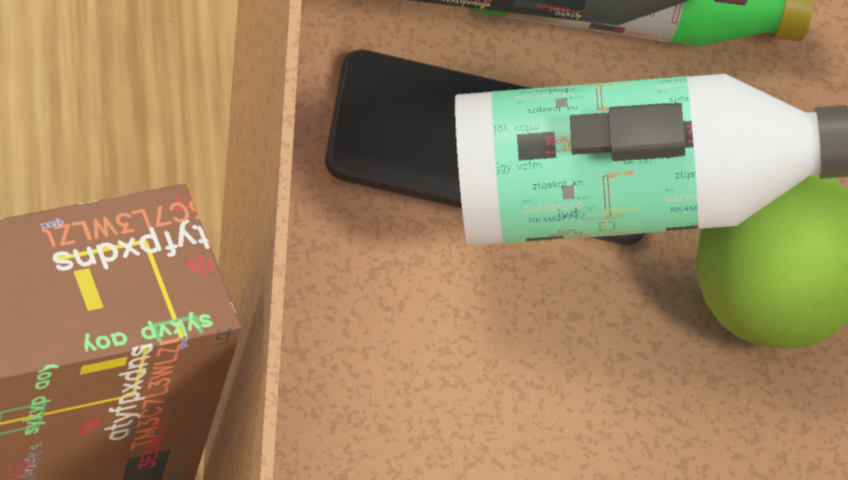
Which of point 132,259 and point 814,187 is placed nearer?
point 132,259

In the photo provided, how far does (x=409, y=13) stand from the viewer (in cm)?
153.2

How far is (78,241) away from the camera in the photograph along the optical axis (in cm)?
123.1

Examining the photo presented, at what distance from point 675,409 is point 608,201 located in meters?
0.111

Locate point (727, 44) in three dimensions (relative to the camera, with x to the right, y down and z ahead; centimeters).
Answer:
(14.0, -9.0, 156.2)

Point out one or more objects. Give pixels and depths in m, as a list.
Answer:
- bottle (634, 196): 1.383 m

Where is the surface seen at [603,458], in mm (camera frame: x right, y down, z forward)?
(75, 92, 1422)

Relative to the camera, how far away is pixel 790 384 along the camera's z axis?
1.463m

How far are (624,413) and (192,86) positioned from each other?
240mm

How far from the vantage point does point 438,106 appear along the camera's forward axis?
1.496 metres

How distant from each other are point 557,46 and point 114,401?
0.378 metres

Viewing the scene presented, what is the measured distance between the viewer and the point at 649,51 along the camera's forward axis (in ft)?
5.084

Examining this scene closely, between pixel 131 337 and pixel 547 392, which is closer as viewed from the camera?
pixel 131 337

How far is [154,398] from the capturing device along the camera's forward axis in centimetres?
124.8

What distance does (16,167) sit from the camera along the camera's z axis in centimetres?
144.5

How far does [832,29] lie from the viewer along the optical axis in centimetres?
158.0

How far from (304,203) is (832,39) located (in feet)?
0.914
